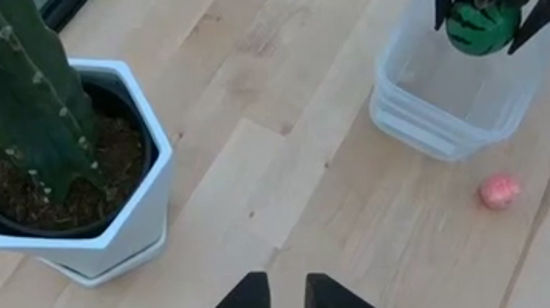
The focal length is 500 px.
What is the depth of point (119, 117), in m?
0.340
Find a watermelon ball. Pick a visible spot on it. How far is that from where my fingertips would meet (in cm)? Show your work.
Where the fingertips would meet: at (291, 300), depth ≈ 11.0 cm
Watermelon ball: at (482, 28), depth ≈ 40.8 cm
Forward = object depth - fingertip depth = 40.8 - 11.0 = 29.8 cm
Right of the fingertips ≈ 18.5 cm
Down from the fingertips ≈ -17.1 cm
Distance = √(forward² + right² + down²) = √(29.8² + 18.5² + (-17.1)²) = 39.0 cm
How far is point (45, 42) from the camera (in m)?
0.220
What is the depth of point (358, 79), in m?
0.490
